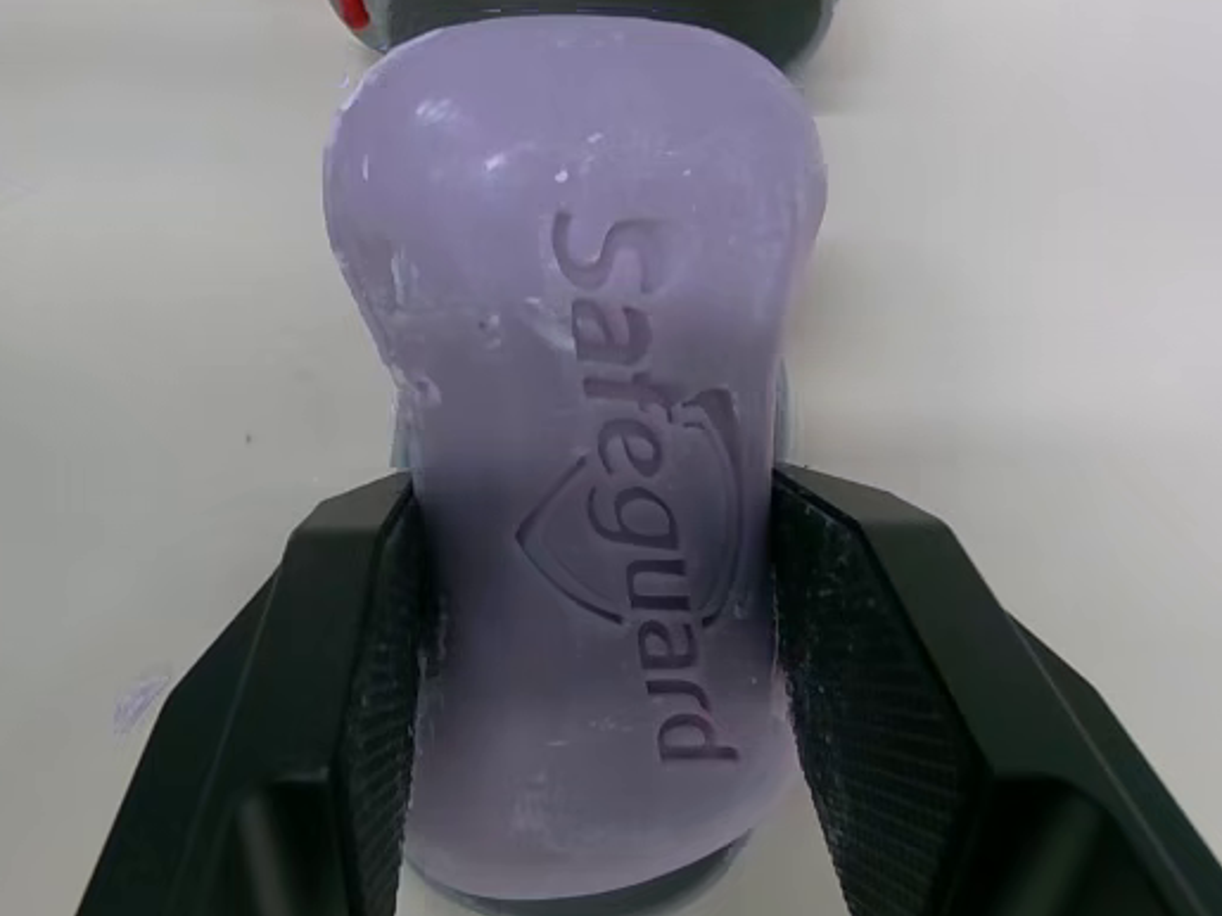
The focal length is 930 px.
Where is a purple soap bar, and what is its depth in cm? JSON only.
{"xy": [577, 202], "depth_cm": 8.3}
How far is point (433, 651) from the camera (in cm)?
9.0
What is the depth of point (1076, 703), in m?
0.062
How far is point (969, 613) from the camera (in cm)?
6.7
